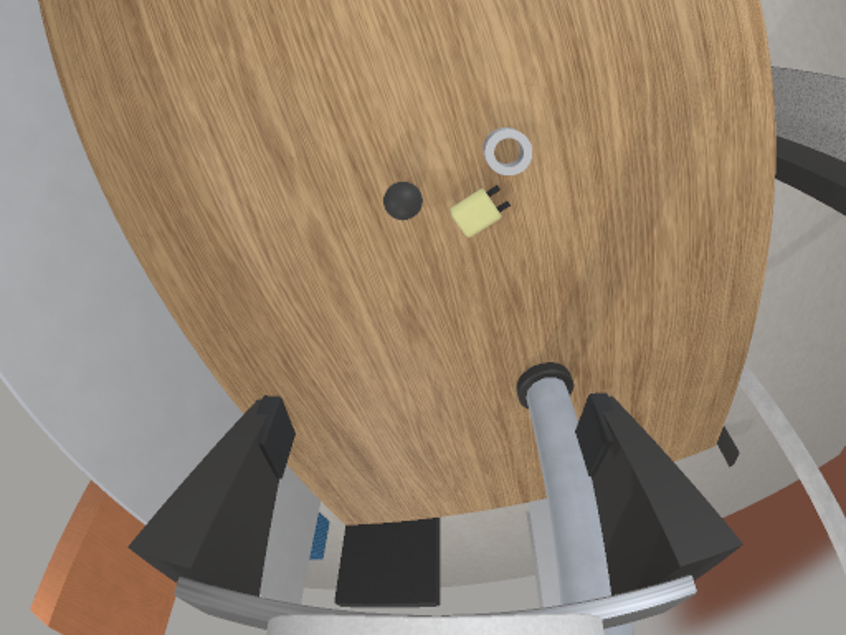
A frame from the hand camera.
(1) The ball sits on which side of the fingers, left or right?
Solution: Left.
(2) The roll of tape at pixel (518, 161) sits on which side of the fingers, left or right?
Solution: Right.
(3) The charger sits on which side of the fingers, left or right?
Solution: Right.
(4) The spot at pixel (251, 88) sits on which side of the fingers, left or right?
Solution: Left.
(5) The spot at pixel (336, 253) sits on which side of the fingers, left or right?
Solution: Left.
(6) The spot at pixel (557, 33) sits on which side of the fingers, left or right?
Solution: Right.
(7) Still short of the ball after the jaws advance 60 cm straight ahead?
Solution: No.
